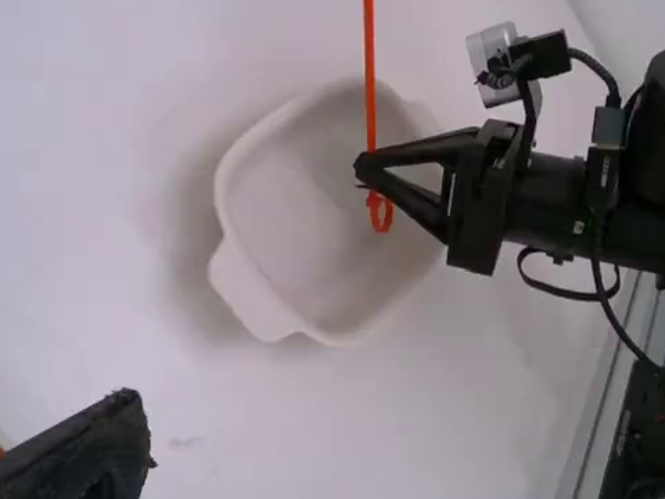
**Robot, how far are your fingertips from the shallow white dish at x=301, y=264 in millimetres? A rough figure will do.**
~275 mm

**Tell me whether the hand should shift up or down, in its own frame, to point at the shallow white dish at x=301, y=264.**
down

